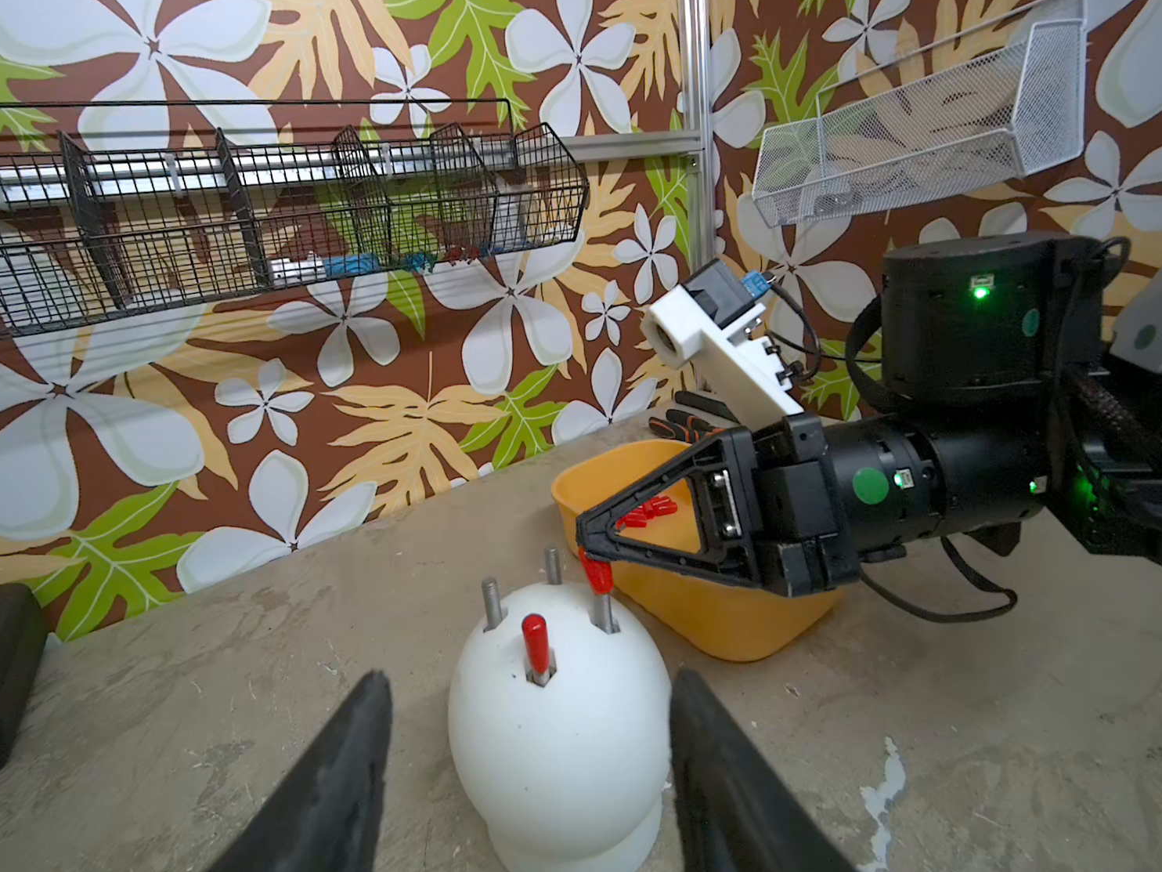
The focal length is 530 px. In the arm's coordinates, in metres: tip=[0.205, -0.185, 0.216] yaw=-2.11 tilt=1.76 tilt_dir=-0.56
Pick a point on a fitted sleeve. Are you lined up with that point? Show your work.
Fitted sleeve: at (537, 638)
Spot straight below the gripper: below the image
Gap right in the image ≈ -0.008 m
Gap up in the image ≈ 0.117 m
Image right, in the arm's axes = (cos(yaw), sin(yaw)) = (cos(-2.11), sin(-2.11)) = (-0.513, -0.858)
Image up, in the arm's axes = (-sin(yaw), cos(yaw)) = (0.858, -0.513)
Move = gap right × image right + gap up × image up = -0.008 × (-0.513, -0.858) + 0.117 × (0.858, -0.513) = (0.104, -0.053) m
New position = tip + move = (0.205, -0.185) + (0.104, -0.053) = (0.309, -0.238) m
Length of the move = √(0.104² + (-0.053)²) = 0.117 m
Lined up (within 0.02 m)? 0.117 ≥ 0.02, so no
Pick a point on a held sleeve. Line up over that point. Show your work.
Held sleeve: at (595, 574)
Spot straight below the gripper: below the image
Gap right in the image ≈ 0.020 m
Gap up in the image ≈ 0.145 m
Image right, in the arm's axes = (cos(yaw), sin(yaw)) = (cos(-2.11), sin(-2.11)) = (-0.513, -0.858)
Image up, in the arm's axes = (-sin(yaw), cos(yaw)) = (0.858, -0.513)
Move = gap right × image right + gap up × image up = 0.020 × (-0.513, -0.858) + 0.145 × (0.858, -0.513) = (0.114, -0.092) m
New position = tip + move = (0.205, -0.185) + (0.114, -0.092) = (0.319, -0.277) m
Length of the move = √(0.114² + (-0.092)²) = 0.146 m
Lined up to begin with (within 0.02 m)? 0.146 ≥ 0.02, so no
